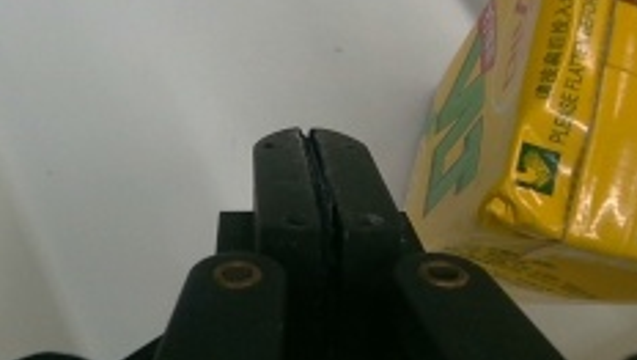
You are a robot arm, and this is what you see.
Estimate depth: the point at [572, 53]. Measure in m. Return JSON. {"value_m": 0.094}
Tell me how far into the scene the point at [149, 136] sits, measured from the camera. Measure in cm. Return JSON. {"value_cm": 20.0}
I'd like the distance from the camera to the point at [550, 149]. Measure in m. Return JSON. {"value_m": 0.092}
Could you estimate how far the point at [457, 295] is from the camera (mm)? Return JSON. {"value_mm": 71}
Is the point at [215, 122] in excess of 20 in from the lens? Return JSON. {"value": false}
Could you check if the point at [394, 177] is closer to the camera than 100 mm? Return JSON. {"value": false}
